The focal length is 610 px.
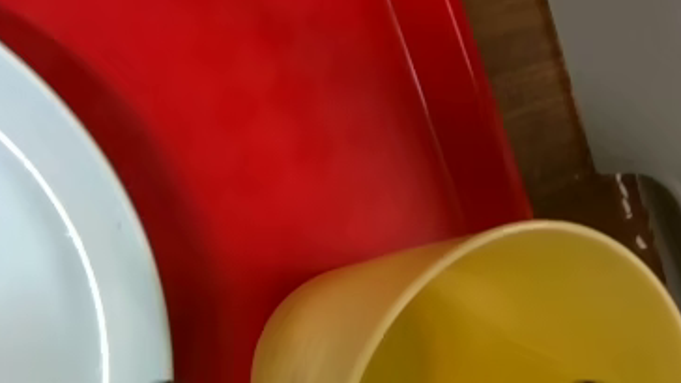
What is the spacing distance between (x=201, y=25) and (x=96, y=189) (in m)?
0.054

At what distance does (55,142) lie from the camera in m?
0.134

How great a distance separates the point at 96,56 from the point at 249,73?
0.124 ft

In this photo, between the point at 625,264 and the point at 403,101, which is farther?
the point at 403,101

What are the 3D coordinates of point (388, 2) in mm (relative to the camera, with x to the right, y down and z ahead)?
(15, -57, 183)

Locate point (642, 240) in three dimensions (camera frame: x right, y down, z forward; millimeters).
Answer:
(112, 18, 217)

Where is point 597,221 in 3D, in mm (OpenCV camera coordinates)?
(92, 11, 210)

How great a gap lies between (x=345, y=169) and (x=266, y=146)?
0.023 meters

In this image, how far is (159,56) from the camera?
0.159m

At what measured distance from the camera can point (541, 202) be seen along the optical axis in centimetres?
20.1

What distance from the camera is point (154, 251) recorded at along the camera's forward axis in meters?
0.155

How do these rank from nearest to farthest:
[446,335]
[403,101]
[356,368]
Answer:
[356,368] < [446,335] < [403,101]

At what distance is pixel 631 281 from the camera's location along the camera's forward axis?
10.5 cm

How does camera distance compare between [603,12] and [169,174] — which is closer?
[169,174]

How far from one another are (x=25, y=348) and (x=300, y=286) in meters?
0.066

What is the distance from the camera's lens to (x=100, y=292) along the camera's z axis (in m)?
0.140

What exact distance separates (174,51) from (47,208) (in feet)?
0.164

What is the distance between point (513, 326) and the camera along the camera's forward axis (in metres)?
0.142

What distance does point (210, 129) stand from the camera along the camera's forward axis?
16.2cm

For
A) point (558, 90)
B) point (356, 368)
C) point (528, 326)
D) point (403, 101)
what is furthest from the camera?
point (558, 90)

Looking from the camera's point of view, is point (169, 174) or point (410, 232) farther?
point (410, 232)

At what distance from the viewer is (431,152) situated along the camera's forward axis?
186 millimetres

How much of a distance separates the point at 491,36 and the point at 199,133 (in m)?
0.101
